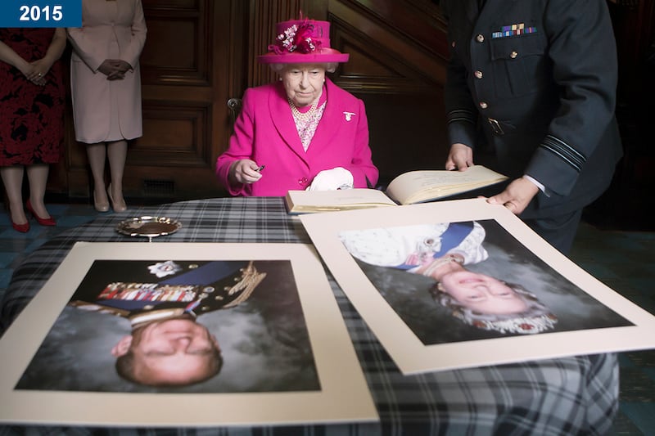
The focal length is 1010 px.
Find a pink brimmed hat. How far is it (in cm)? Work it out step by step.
Position in the image: (302, 44)
Opposite edges: (257, 57), (346, 53)
Span in pixels = √((346 - 257)² + (57 - 53)²) = 89 px
True span ≈ 31.1 cm
Depth = focal length × true span / span in pixels = 1010 × 31.1 / 89 = 352.9 cm
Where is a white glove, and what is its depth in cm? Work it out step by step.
Position in the image: (332, 180)
Opposite edges: (307, 187), (352, 176)
Span in pixels = √((352 - 307)² + (187 - 176)²) = 46 px
True span ≈ 14.8 cm
Depth = focal length × true span / span in pixels = 1010 × 14.8 / 46 = 325.0 cm
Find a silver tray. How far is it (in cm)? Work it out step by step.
Position in the image: (148, 226)
Opposite edges: (116, 227), (181, 226)
Span in pixels = √((181 - 116)² + (227 - 226)²) = 65 px
True span ≈ 15.8 cm
Depth = focal length × true span / span in pixels = 1010 × 15.8 / 65 = 245.5 cm
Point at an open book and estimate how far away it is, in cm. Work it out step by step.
Position in the image: (396, 191)
Opposite edges: (286, 206), (506, 177)
Span in pixels = √((506 - 286)² + (206 - 177)²) = 222 px
True span ≈ 58.9 cm
Depth = focal length × true span / span in pixels = 1010 × 58.9 / 222 = 268.0 cm
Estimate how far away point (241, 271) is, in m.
2.177
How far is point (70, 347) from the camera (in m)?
1.890
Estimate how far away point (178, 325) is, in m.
1.956
